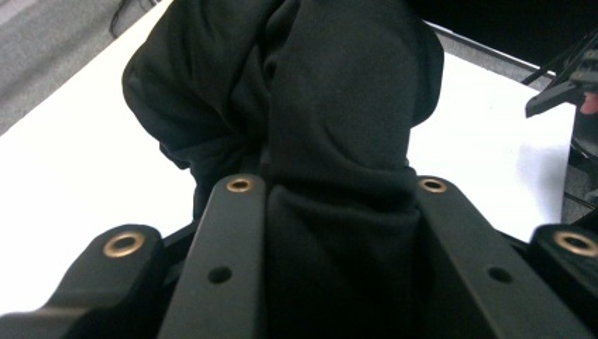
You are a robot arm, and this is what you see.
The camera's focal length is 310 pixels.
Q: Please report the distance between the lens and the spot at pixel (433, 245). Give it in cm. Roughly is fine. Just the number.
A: 7
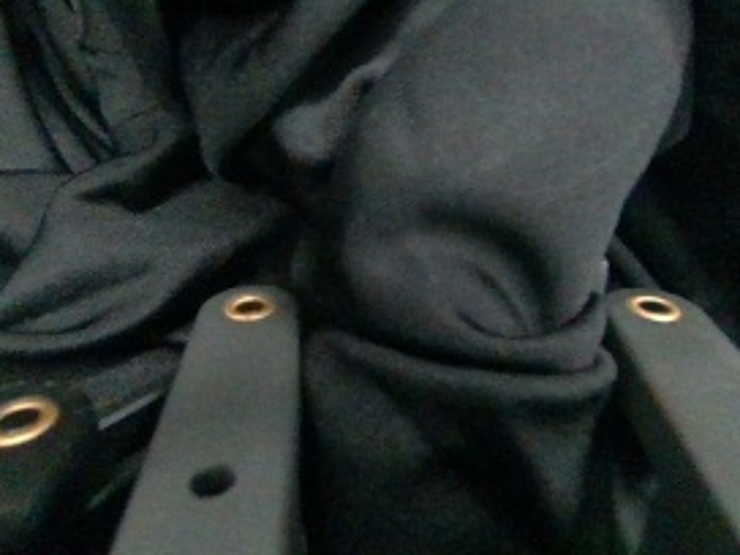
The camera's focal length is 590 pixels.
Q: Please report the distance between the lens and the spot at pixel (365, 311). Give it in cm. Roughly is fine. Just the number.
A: 7
